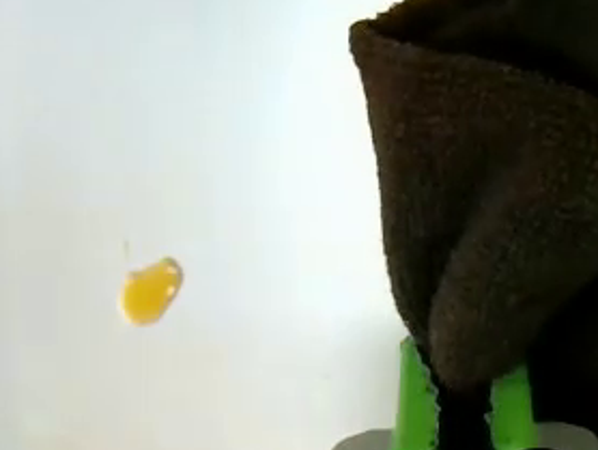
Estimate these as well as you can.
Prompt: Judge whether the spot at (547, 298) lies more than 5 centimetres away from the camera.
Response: Yep.

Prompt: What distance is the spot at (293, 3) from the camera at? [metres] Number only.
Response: 0.176

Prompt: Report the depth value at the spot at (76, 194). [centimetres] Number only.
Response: 21.1

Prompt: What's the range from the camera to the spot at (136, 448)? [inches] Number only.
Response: 8.8

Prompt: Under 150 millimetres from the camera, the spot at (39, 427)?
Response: Nope.

